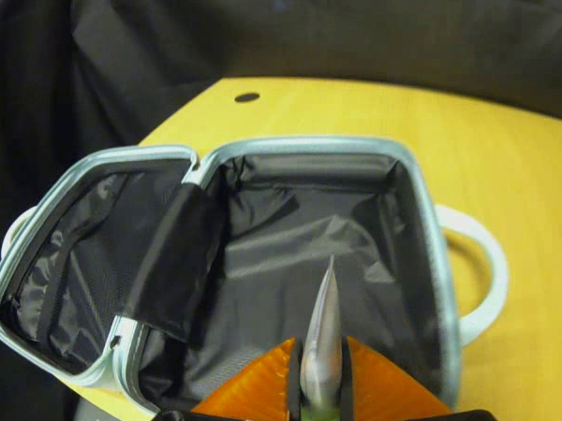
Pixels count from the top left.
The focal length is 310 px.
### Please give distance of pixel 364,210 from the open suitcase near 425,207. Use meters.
Roughly 0.087 m

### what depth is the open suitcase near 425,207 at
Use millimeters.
Roughly 233 mm

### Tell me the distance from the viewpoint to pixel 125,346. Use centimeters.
Roughly 17.1 cm

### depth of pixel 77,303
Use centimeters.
Roughly 24.7 cm

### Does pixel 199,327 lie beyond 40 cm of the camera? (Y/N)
N

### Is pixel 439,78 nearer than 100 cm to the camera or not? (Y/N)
Y

